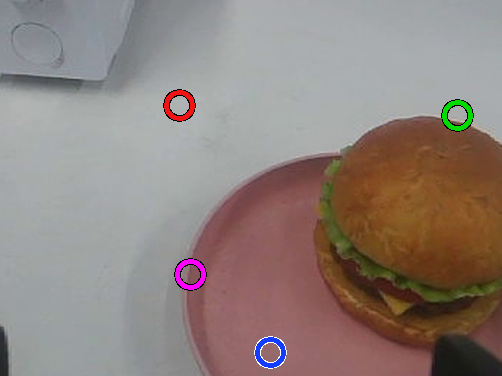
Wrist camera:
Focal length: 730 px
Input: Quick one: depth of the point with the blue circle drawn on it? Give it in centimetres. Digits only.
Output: 38.6
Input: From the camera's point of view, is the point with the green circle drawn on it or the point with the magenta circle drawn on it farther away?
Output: point with the green circle drawn on it
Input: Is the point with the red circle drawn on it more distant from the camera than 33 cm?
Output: yes
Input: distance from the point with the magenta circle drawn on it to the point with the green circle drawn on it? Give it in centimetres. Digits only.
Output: 24.9
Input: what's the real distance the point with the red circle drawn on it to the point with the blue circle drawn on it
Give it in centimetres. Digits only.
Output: 21.6
